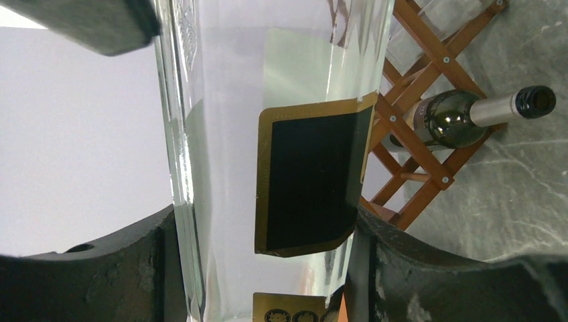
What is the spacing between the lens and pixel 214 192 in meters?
0.086

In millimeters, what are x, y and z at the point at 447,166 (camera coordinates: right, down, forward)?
(215, 4, 375)

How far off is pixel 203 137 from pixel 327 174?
0.122 feet

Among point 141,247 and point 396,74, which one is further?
point 396,74

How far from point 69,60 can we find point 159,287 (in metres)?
0.633

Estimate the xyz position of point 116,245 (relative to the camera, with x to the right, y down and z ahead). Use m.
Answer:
(-0.045, 0.022, 0.078)

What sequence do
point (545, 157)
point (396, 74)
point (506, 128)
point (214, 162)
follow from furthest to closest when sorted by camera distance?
point (396, 74) > point (506, 128) > point (545, 157) > point (214, 162)

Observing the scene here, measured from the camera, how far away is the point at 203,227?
0.298ft

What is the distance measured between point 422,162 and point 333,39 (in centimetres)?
33.9

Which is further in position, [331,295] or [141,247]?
[331,295]

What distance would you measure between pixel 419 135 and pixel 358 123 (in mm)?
334

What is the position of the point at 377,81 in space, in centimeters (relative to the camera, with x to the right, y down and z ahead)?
(2.8, -2.4, 8.6)

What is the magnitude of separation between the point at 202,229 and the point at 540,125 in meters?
0.403

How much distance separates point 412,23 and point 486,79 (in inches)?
5.69

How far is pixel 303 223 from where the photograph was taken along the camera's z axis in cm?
9.0

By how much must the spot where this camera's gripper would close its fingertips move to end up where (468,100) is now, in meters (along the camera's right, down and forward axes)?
(0.217, -0.088, 0.176)

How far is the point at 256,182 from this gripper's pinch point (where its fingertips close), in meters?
0.066

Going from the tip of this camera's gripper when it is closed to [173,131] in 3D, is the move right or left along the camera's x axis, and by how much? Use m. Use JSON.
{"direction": "left", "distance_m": 0.025}

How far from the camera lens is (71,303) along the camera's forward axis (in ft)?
0.181

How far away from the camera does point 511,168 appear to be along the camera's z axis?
0.367 m

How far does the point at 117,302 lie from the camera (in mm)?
66

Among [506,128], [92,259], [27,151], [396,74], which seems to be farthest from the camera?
[27,151]

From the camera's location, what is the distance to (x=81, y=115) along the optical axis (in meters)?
0.554

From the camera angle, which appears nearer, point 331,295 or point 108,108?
point 331,295

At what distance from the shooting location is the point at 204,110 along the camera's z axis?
0.077 m

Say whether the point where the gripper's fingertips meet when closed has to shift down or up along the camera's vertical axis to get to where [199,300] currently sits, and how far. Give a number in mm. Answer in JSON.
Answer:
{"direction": "down", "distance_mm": 32}

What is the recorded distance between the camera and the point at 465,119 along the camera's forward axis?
1.075ft
